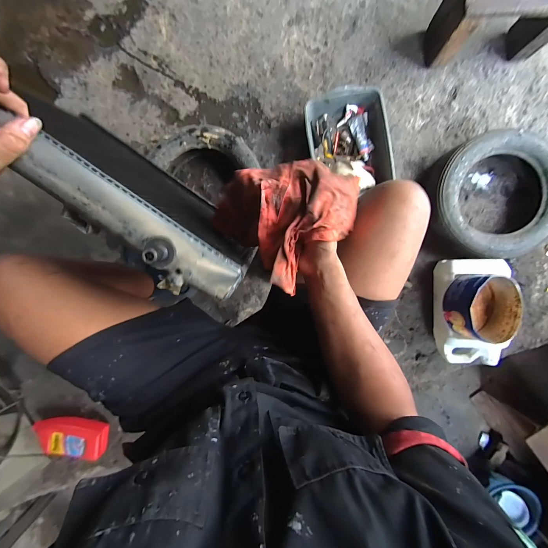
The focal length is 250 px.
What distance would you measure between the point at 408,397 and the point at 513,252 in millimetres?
698

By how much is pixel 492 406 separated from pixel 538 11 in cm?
127.2

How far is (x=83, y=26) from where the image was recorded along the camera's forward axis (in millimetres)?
823

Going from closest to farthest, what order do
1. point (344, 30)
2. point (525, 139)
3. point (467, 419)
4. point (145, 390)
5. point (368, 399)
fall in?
point (368, 399) → point (145, 390) → point (525, 139) → point (344, 30) → point (467, 419)

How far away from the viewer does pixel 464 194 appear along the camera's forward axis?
0.819 metres

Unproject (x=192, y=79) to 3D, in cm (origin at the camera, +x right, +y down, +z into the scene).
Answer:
(-27.3, -65.0, 82.3)

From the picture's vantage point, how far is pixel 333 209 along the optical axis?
0.345 m

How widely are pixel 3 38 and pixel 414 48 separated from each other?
53.21 inches

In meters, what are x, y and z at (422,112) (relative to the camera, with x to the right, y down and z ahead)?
(0.482, -0.527, 0.807)

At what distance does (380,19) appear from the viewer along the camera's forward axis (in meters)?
0.789

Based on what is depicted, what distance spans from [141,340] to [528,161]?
3.603 feet

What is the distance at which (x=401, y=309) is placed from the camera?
87.6 centimetres

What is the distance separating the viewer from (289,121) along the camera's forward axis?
2.722 feet

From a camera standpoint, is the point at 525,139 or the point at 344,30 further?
the point at 344,30

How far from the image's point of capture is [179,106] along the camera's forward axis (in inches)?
32.80

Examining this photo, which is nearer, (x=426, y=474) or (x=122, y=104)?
(x=426, y=474)

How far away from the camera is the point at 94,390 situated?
397 mm

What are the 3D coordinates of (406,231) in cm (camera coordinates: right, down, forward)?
(21.2, -6.9, 40.2)

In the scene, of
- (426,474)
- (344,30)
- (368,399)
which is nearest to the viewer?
(426,474)

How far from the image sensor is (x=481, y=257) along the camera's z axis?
0.756 meters

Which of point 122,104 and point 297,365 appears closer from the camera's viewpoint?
point 297,365

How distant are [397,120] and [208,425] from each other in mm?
975

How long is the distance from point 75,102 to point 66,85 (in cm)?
6.2
